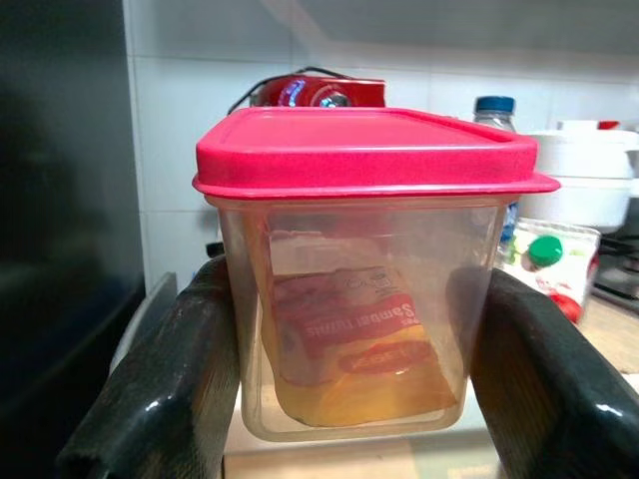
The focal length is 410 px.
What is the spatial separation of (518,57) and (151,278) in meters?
0.911

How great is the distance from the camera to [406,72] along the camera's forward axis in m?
0.843

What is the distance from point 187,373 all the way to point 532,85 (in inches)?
40.40

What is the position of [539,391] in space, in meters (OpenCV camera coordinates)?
(0.033, 0.023, 0.060)

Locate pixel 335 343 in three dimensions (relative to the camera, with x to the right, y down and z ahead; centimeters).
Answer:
(0.3, 2.2, 8.6)

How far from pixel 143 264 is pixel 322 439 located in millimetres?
724

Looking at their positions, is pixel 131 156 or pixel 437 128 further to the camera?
pixel 131 156

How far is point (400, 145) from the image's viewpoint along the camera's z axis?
0.063m

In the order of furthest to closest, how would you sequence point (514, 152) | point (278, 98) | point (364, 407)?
point (278, 98) → point (364, 407) → point (514, 152)

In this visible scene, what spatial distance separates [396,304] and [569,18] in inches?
41.98

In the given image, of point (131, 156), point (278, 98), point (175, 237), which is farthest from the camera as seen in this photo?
point (175, 237)

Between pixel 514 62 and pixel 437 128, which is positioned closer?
pixel 437 128

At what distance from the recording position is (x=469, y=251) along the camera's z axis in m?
0.075

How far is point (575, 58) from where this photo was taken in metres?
0.889

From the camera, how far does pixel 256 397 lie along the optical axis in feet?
0.301

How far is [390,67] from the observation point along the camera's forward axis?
835mm

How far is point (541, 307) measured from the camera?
72 millimetres

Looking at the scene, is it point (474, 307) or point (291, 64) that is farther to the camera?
point (291, 64)

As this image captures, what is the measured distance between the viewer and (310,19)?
0.778 m

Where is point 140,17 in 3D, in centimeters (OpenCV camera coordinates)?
(-32.3, -40.0, 72.5)

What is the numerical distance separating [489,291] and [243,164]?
5.6 centimetres

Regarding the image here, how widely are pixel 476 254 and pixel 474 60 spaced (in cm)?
92.4

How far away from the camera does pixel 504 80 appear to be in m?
0.876
